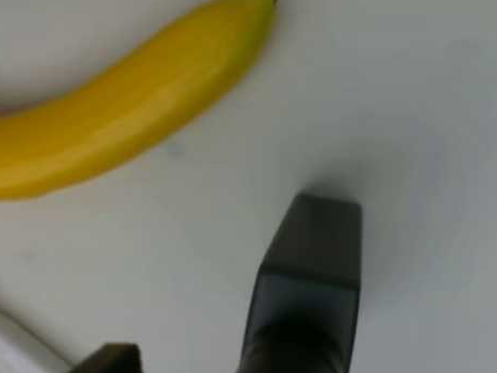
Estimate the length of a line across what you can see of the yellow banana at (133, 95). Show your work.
Actual size ≈ 3.5 cm
Endpoints: (117, 64), (158, 140)
Apparent size = sqrt((158 - 117)^2 + (140 - 64)^2) = 86 px
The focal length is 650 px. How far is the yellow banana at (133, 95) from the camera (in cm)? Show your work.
Depth = focal length * actual size / apparent size = 650 * 3.5 / 86 = 26.5 cm
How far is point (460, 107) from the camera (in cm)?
29.3
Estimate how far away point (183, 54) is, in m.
0.263
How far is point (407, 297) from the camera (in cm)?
31.5
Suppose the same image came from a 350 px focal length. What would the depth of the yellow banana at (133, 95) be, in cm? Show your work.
Depth = focal length * actual size / apparent size = 350 * 3.5 / 86 = 14.2 cm
